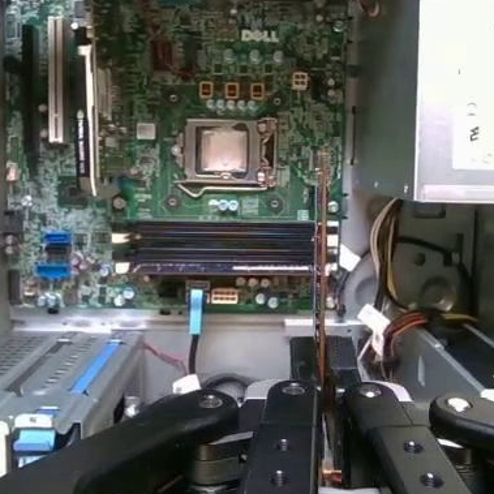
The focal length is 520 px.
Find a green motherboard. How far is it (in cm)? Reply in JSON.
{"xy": [217, 93], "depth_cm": 37.3}
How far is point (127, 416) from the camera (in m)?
0.33
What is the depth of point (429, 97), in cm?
23.9
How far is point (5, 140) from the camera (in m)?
0.37
